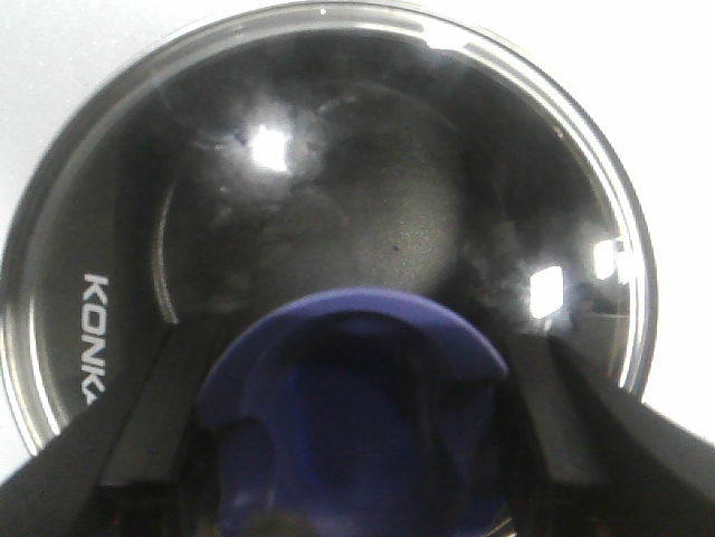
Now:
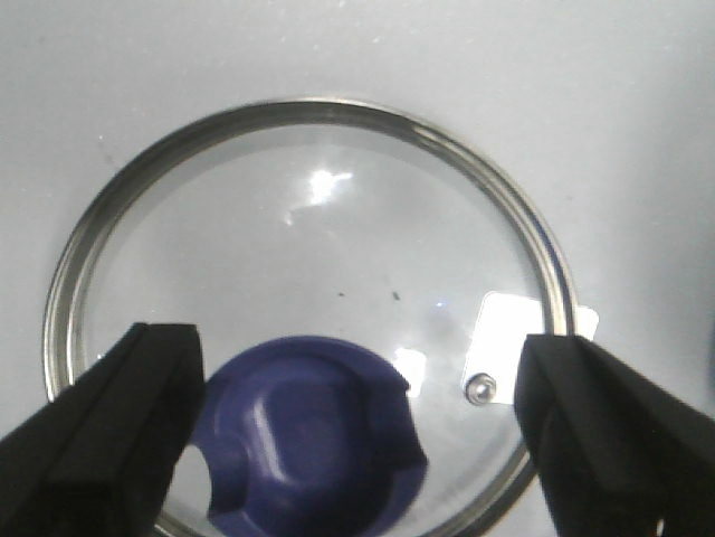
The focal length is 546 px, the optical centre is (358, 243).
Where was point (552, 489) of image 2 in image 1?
on the gripper
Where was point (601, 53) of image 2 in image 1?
out of view
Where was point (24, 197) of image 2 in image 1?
out of view
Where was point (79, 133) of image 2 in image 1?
out of view
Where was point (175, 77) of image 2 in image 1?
out of view
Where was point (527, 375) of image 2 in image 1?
on the gripper
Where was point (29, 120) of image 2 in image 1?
out of view
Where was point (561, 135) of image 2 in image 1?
out of view
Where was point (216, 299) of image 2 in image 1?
out of view
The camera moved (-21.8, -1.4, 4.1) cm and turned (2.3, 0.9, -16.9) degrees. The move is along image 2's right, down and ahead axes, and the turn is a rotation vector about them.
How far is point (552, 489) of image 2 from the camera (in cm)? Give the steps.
Match in image 1: it moves with the camera, so can't triangulate
Estimated depth ≈ 8.7 cm
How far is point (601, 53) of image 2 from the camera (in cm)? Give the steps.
Match in image 1: out of view, so can't triangulate
Estimated depth ≈ 17.2 cm
